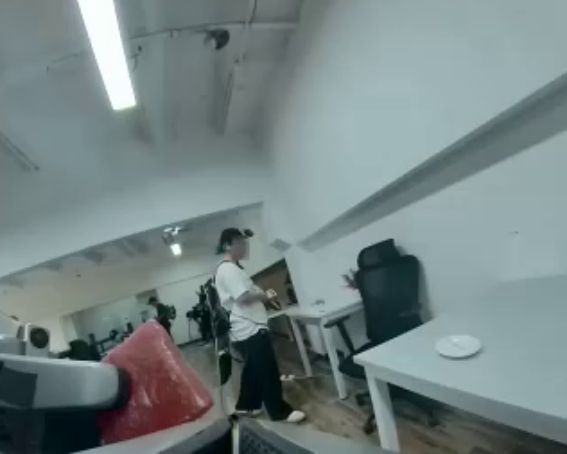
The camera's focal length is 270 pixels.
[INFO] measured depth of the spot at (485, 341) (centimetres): 63.2
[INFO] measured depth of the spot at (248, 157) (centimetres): 327.3
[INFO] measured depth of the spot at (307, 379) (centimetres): 242.2
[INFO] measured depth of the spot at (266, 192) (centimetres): 320.9
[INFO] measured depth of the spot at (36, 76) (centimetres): 163.2
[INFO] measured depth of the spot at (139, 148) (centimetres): 287.8
